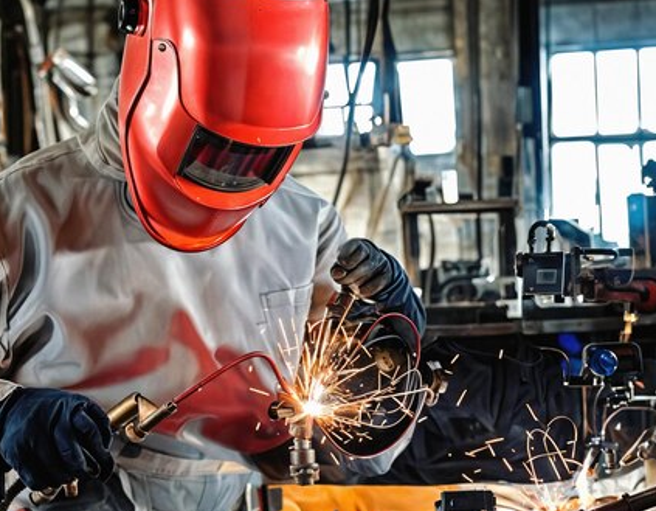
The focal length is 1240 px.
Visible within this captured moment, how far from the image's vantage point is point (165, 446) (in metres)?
2.26

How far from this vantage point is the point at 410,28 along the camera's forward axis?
991cm

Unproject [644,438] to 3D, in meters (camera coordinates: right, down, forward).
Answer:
(0.69, 0.40, 2.72)

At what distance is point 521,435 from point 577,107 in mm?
6737

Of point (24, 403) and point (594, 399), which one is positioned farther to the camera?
point (594, 399)

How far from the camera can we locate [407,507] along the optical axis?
11.5ft

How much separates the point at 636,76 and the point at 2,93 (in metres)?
4.92

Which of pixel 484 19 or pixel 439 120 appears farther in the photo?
pixel 439 120

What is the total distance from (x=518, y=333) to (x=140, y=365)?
231 centimetres

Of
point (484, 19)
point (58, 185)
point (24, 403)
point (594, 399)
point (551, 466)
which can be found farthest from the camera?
point (484, 19)

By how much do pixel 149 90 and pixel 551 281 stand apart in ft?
2.68

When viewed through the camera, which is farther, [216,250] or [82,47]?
[82,47]

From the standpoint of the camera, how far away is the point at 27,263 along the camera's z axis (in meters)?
2.16

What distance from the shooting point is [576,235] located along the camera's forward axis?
339 centimetres

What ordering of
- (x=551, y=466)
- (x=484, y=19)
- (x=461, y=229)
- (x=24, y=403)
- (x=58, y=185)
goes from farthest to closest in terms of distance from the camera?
(x=461, y=229), (x=484, y=19), (x=551, y=466), (x=58, y=185), (x=24, y=403)

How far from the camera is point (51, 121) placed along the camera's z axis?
7988 millimetres

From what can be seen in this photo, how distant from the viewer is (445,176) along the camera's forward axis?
9.52 metres

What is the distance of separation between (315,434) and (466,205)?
9.75 ft

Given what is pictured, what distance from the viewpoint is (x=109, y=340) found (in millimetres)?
2197

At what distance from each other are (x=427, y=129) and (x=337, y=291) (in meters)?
7.40

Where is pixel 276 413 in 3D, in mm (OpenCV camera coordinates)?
(-89, 276, 2154)

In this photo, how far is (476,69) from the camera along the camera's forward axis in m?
7.67

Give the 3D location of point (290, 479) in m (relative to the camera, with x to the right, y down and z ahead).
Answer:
(-0.07, 0.44, 2.45)
